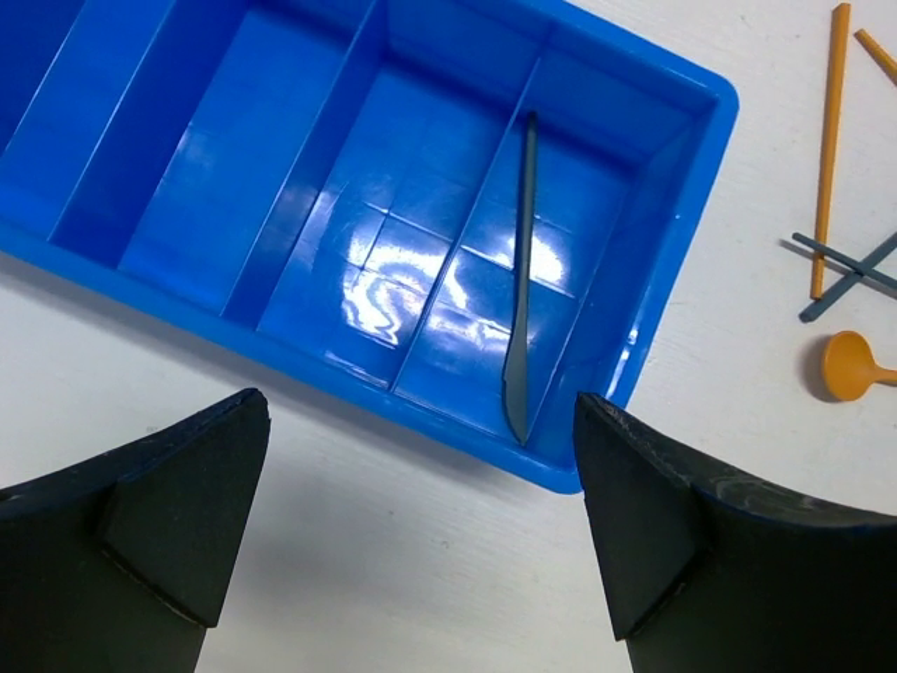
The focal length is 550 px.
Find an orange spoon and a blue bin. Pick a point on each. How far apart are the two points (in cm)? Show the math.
Orange spoon: at (851, 370), depth ≈ 32.0 cm
Blue bin: at (182, 167), depth ≈ 30.1 cm
Difference in the image plane ≈ 40.0 cm
Depth difference = 32.0 − 30.1 = 1.9 cm
Total distance = √(difference in the image plane² + depth difference²) = √(40.0² + 1.9²) = 40.0 cm
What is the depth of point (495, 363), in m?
0.308
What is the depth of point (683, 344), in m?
0.322
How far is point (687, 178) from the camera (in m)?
0.243
